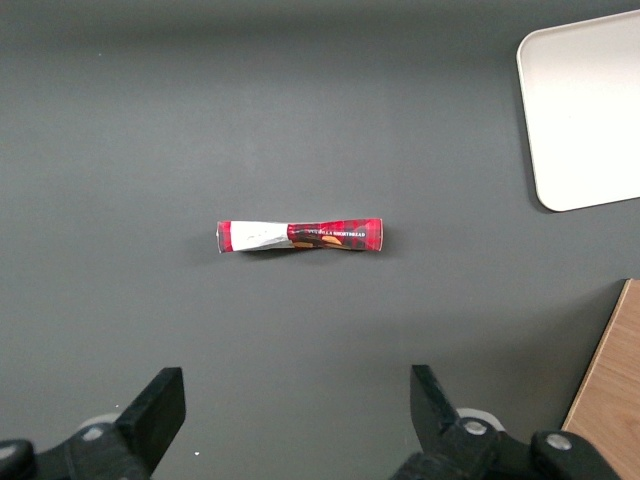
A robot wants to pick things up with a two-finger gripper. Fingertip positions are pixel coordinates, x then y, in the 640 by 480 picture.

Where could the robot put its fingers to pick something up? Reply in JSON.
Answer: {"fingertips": [[301, 217], [302, 254]]}

